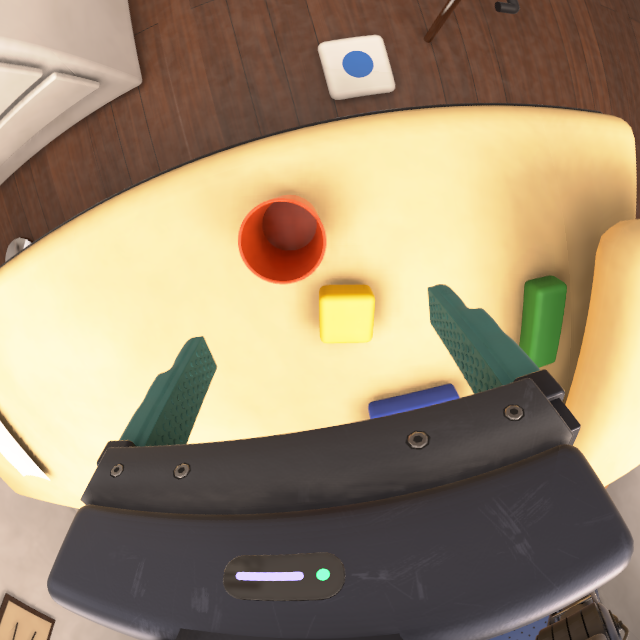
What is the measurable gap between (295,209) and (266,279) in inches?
3.80

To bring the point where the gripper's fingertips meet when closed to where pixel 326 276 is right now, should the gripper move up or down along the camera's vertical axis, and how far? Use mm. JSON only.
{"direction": "up", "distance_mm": 54}

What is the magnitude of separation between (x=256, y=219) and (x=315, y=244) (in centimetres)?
6.1

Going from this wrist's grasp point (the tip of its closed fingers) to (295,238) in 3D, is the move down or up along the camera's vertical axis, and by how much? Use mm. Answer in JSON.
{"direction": "up", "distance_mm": 90}

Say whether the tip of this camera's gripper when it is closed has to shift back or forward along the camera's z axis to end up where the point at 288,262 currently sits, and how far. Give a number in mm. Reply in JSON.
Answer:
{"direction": "forward", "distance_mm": 152}

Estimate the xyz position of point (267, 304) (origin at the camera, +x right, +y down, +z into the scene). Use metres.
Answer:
(-0.062, -0.018, 0.373)

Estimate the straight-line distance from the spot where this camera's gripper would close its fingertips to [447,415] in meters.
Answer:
0.099

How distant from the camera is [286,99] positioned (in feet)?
2.866

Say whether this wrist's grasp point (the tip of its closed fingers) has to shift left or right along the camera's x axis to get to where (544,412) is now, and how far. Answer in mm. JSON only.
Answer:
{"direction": "right", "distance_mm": 47}

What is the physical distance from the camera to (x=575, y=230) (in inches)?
12.88

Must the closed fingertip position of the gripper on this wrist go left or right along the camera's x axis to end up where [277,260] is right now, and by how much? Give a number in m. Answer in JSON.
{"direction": "left", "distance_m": 0.039}

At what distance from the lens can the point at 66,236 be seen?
12.75 inches

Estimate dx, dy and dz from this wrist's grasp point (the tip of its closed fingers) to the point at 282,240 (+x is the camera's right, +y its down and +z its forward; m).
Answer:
(-0.038, -0.089, 0.177)

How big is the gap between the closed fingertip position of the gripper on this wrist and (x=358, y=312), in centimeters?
18.8

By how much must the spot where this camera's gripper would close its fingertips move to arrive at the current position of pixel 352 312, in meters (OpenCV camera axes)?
(0.036, -0.012, 0.183)

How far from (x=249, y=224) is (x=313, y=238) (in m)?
0.081

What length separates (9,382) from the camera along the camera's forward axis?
441 millimetres

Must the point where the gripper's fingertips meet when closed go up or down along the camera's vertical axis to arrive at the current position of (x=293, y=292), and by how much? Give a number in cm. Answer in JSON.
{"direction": "up", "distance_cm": 3.6}

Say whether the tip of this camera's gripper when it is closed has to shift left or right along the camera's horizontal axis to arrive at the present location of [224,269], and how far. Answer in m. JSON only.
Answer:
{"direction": "left", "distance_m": 0.107}

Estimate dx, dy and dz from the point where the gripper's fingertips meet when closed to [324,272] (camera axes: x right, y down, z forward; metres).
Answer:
(0.007, -0.058, 0.204)
